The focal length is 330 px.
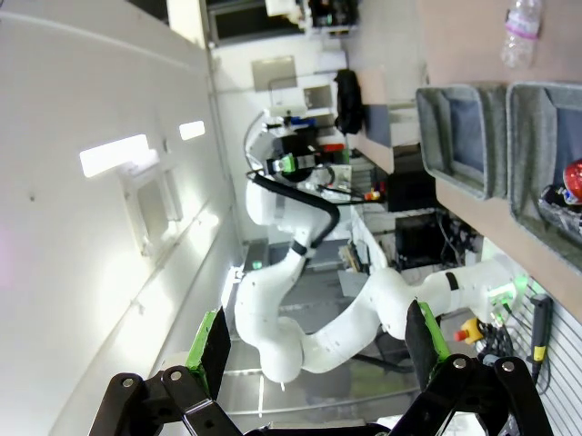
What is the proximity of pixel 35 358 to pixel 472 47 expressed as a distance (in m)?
2.069

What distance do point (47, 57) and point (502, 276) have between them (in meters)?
2.514

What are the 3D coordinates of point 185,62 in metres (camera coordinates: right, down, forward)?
(-1.498, -2.355, 4.293)

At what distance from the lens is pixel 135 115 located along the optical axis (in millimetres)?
2721

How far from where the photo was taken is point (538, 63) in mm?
375

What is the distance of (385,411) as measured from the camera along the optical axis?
3.094m

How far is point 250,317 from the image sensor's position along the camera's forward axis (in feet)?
2.719

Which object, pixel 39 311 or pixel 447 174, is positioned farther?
pixel 39 311

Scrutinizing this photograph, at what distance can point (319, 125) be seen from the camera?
5.608 metres

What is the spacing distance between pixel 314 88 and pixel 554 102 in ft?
18.225

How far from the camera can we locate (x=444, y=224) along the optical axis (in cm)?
264.2

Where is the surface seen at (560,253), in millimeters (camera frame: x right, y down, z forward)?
(360, 38, 338)

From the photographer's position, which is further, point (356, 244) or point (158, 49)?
point (158, 49)

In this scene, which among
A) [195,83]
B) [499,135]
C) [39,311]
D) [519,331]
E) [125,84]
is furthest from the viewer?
[195,83]

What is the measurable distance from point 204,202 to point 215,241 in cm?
61.2

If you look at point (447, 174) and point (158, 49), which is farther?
point (158, 49)

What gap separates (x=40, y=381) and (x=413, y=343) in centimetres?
184.9

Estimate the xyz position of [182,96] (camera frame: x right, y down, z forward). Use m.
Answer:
(-1.398, -1.673, 4.001)

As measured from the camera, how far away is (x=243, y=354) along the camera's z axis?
3951 mm

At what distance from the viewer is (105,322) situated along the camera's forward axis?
191.4cm

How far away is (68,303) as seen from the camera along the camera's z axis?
1.596 meters

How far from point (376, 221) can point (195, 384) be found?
10.243 ft

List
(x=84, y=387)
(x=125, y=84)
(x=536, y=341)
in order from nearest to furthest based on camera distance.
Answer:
(x=536, y=341), (x=84, y=387), (x=125, y=84)
